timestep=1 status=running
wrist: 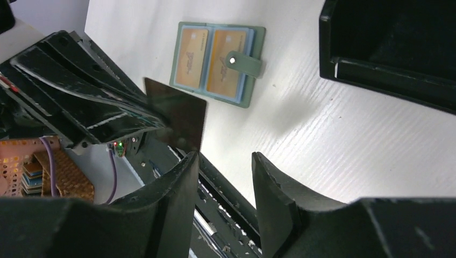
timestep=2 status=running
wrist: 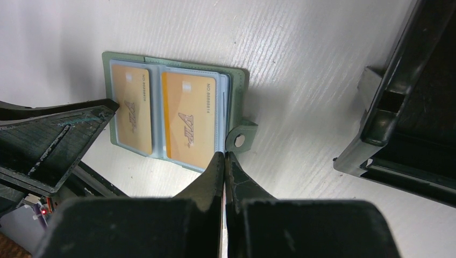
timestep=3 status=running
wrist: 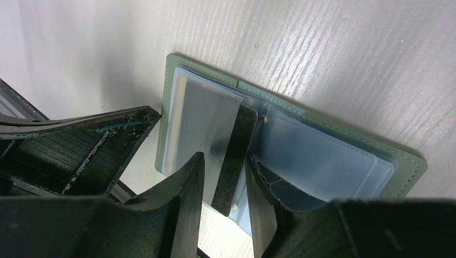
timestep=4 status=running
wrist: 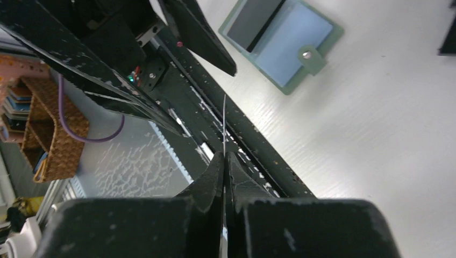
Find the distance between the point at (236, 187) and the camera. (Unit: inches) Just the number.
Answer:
3.4
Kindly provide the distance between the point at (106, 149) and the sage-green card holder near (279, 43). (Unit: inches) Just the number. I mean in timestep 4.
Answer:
18.7
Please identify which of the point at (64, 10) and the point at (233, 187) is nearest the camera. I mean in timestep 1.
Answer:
point at (233, 187)
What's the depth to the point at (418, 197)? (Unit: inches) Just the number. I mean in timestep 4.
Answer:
9.8
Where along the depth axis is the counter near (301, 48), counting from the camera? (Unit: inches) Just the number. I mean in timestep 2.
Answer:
6.5
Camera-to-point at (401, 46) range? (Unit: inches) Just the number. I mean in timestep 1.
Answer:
8.0
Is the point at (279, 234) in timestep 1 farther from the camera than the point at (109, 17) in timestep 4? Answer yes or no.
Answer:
No.
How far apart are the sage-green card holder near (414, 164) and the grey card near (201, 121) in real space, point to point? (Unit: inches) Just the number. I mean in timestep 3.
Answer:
4.6
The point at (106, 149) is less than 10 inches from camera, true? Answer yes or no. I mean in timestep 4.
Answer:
No.
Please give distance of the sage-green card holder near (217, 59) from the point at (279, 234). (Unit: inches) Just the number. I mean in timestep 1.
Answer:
11.3
